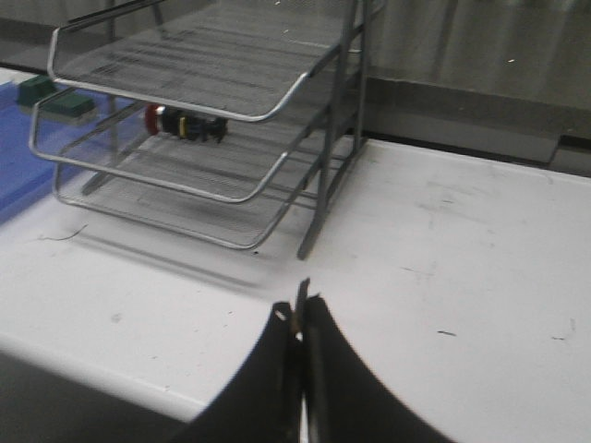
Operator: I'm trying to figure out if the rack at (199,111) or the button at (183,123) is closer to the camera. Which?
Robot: The rack.
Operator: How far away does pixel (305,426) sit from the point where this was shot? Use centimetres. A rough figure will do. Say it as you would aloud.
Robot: Twenty-one centimetres.
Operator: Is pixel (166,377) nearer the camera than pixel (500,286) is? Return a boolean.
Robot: True
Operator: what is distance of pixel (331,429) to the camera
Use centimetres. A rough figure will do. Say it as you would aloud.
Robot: Six centimetres.
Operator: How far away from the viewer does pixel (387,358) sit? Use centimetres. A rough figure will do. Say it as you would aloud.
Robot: Thirty-eight centimetres.
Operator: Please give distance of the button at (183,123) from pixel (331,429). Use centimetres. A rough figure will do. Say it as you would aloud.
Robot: Forty-two centimetres.
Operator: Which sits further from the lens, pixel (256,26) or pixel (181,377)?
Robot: Pixel (256,26).
